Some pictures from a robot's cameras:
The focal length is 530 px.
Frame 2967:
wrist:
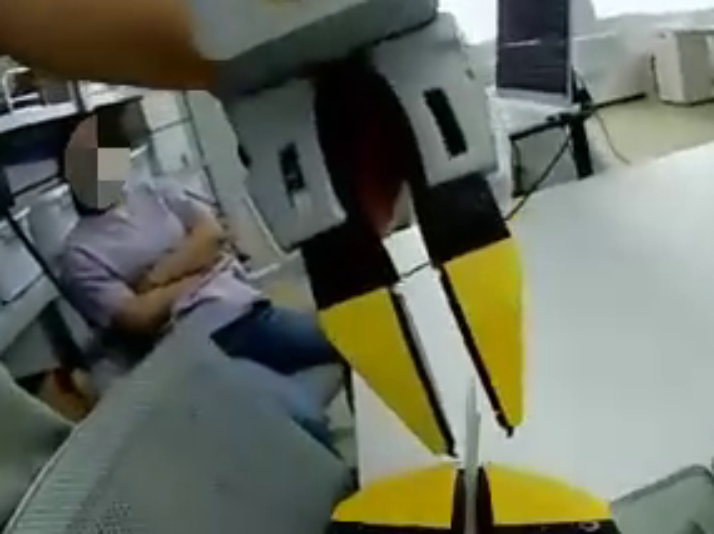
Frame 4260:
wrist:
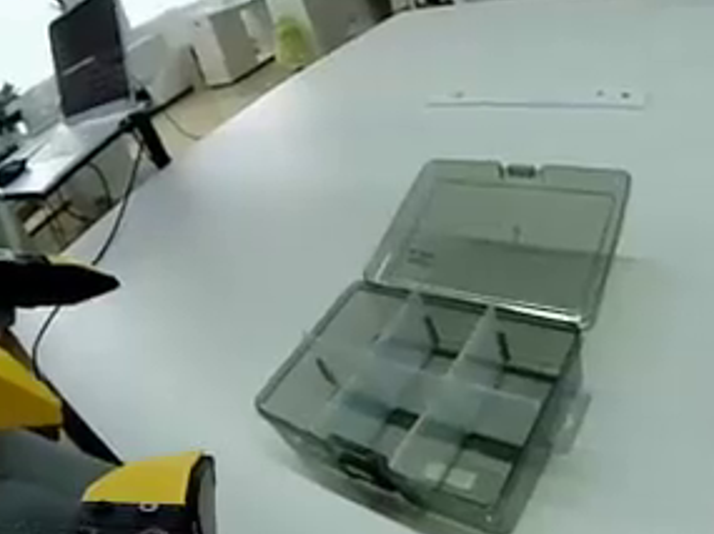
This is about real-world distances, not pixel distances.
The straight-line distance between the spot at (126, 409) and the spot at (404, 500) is 26.9 cm.
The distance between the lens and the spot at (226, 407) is 38.3 cm.
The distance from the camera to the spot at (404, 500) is 27.5 cm.
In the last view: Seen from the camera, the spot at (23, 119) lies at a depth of 238.8 cm.
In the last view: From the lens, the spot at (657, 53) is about 62.2 cm away.
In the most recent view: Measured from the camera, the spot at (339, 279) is 46.0 cm away.
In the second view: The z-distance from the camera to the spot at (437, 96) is 73.1 cm.
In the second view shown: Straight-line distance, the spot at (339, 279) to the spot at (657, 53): 56.4 cm.
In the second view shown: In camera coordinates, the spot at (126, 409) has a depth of 42.0 cm.
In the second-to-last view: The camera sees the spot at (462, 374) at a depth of 44.8 cm.
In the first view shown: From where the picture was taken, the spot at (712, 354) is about 34.8 cm away.
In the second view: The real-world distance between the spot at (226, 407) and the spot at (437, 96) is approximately 53.8 cm.
